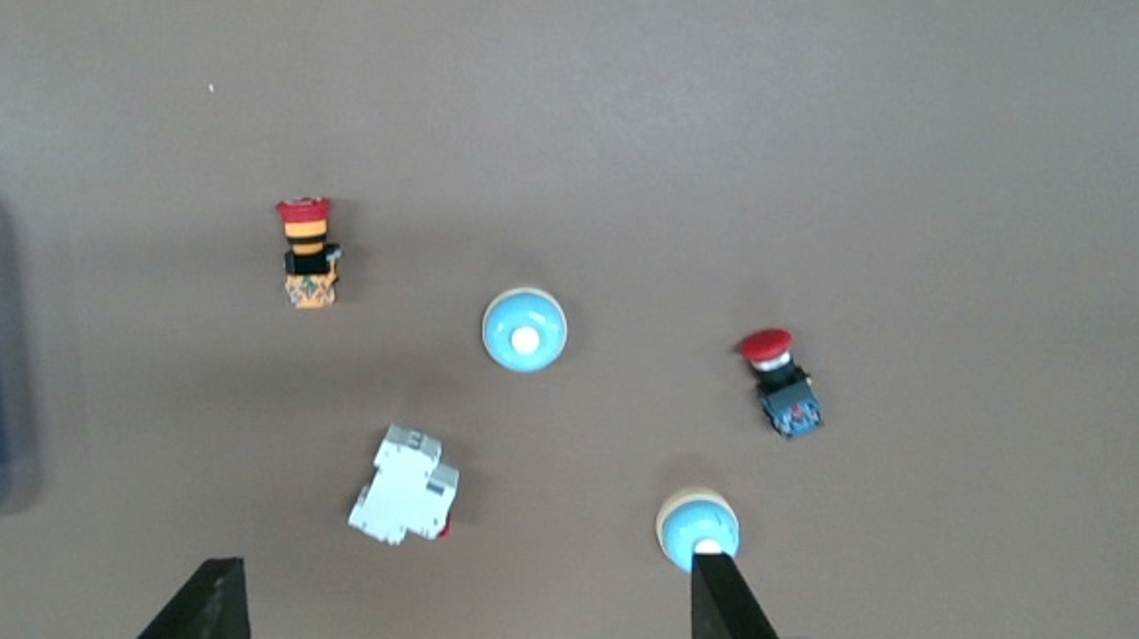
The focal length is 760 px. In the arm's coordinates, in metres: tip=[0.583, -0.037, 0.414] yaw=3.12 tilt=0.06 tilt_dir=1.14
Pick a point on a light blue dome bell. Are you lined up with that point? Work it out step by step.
Light blue dome bell: at (524, 321)
Where the gripper would land: (510, 281)
Error right in the picture ≈ 0.011 m
Error up in the picture ≈ -0.026 m
Picture right, in the arm's axes = (cos(yaw), sin(yaw)) = (cos(3.12), sin(3.12)) = (-1.000, 0.022)
Picture up, in the arm's axes = (-sin(yaw), cos(yaw)) = (-0.022, -1.000)
Move = error right * picture right + error up * picture up = 0.011 * (-1.000, 0.022) + (-0.026) * (-0.022, -1.000) = (-0.010, 0.026) m
Target = tip + move = (0.583, -0.037) + (-0.010, 0.026) = (0.573, -0.011) m
Distance to move = sqrt((-0.010)^2 + 0.026^2) = 0.028 m
Lined up (within 0.02 m)? 0.028 >= 0.02, so no
